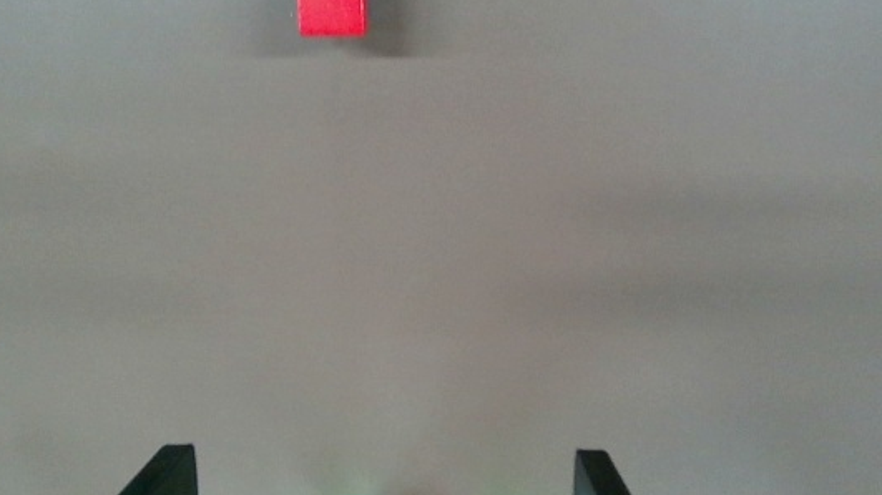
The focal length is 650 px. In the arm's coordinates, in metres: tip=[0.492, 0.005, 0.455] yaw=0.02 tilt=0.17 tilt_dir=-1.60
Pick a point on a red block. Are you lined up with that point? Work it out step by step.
Red block: at (333, 5)
Where the gripper would land: (422, 158)
Error right in the image ≈ -0.065 m
Error up in the image ≈ 0.132 m
Image right, in the arm's axes = (cos(yaw), sin(yaw)) = (cos(0.02), sin(0.02)) = (1.000, 0.020)
Image up, in the arm's axes = (-sin(yaw), cos(yaw)) = (-0.020, 1.000)
Move = error right · image right + error up · image up = -0.065 · (1.000, 0.020) + 0.132 · (-0.020, 1.000) = (-0.068, 0.131) m
Target = tip + move = (0.492, 0.005) + (-0.068, 0.131) = (0.424, 0.136) m
Distance to move = √((-0.068)² + 0.131²) = 0.148 m
Lined up (within 0.02 m)? 0.148 ≥ 0.02, so no
